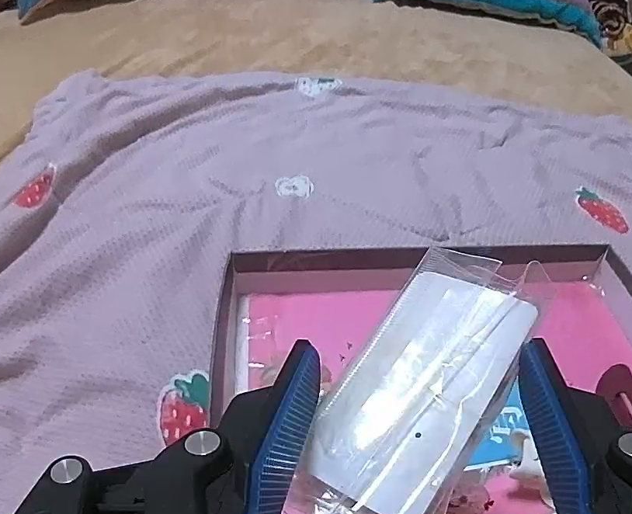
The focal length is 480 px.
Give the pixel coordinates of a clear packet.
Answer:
(418, 402)

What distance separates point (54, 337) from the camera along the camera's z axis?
28.9cm

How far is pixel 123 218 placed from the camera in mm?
375

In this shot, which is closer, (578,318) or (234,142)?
(578,318)

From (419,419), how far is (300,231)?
0.944ft

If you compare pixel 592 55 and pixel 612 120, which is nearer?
pixel 612 120

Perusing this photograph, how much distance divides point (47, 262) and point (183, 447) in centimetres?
30.8

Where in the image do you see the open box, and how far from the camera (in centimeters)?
(231, 332), 30.5 centimeters

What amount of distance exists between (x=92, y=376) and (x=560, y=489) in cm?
27.8

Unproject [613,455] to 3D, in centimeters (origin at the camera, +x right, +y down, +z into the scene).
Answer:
(4.7, 3.4, 6.3)

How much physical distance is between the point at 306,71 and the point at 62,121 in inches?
13.63

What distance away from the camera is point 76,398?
10.45 inches

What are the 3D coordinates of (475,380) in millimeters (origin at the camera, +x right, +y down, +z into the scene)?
(37, 29, 106)

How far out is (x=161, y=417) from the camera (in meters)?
0.26

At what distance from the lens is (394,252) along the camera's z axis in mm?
333

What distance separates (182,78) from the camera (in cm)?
60.0

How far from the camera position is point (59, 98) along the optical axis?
0.53 metres

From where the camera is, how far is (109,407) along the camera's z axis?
26.3 cm

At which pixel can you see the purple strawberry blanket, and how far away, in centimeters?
[68, 247], 34.0 centimeters

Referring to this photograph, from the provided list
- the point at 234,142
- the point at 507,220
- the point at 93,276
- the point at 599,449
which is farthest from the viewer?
the point at 234,142
